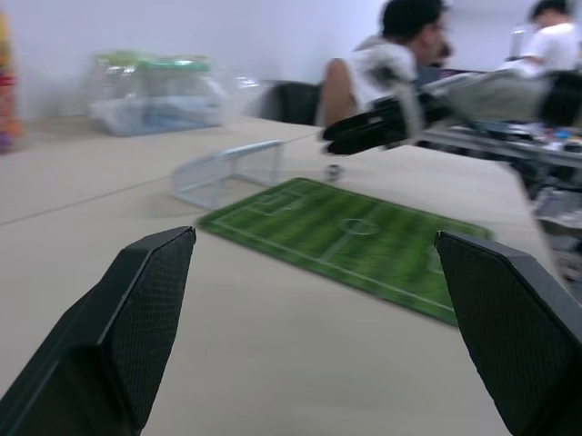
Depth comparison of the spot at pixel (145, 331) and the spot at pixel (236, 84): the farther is the spot at pixel (236, 84).
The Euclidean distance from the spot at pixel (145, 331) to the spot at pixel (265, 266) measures 19 centimetres.
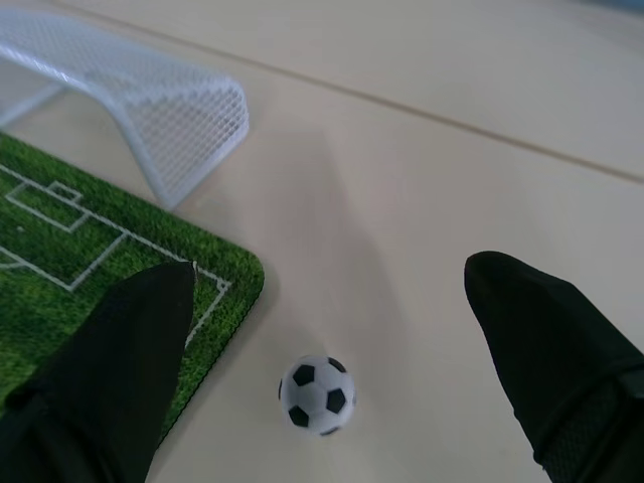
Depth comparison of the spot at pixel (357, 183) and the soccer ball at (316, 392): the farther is the spot at pixel (357, 183).
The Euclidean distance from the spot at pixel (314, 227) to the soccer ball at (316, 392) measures 8 centimetres.
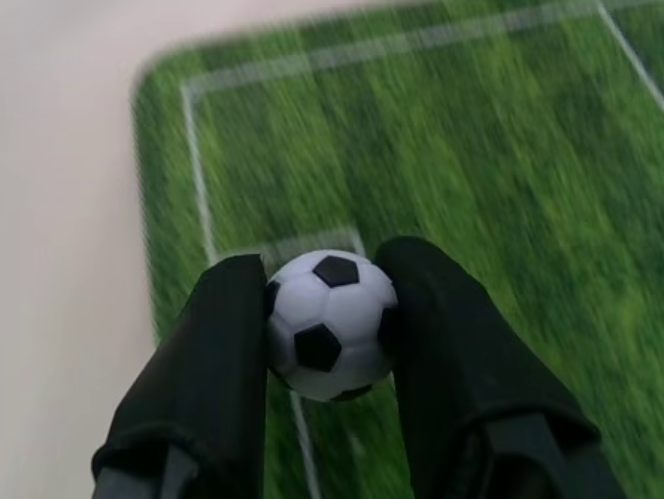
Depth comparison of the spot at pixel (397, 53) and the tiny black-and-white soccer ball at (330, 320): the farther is the spot at pixel (397, 53).
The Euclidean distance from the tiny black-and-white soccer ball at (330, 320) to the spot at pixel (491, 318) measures 2 centimetres.
